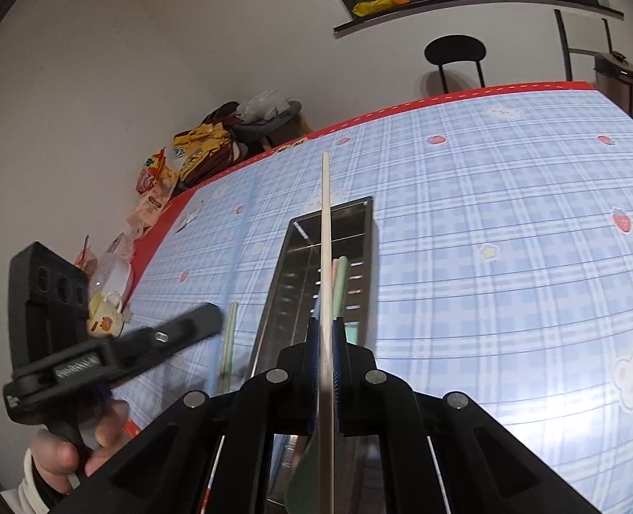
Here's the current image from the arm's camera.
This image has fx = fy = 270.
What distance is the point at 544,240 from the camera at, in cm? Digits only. 16.7
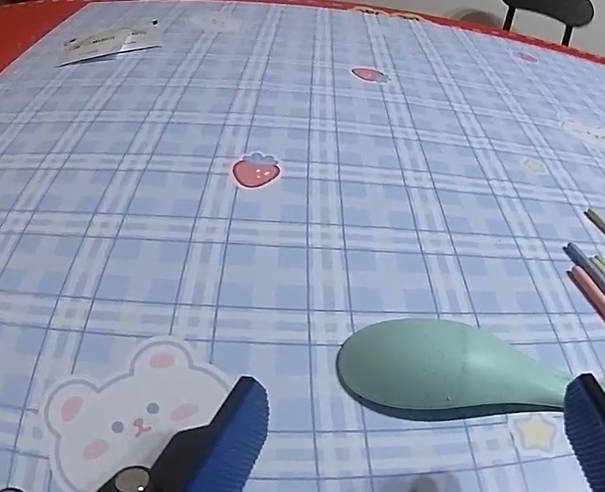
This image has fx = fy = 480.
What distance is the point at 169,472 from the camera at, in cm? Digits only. 7.7
